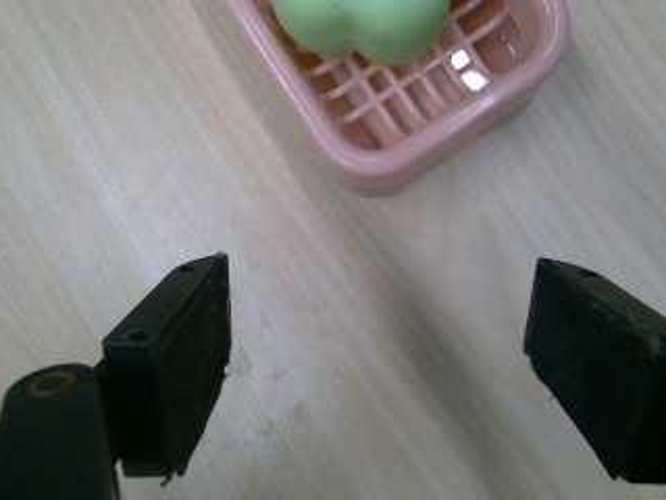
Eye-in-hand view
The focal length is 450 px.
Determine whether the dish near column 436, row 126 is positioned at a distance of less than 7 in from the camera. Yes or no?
Yes
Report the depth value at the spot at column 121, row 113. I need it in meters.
0.180
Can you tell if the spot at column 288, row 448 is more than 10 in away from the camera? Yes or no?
No
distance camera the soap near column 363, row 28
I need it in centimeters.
12.4
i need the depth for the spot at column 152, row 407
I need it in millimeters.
65
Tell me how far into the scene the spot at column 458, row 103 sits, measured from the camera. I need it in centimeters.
13.6
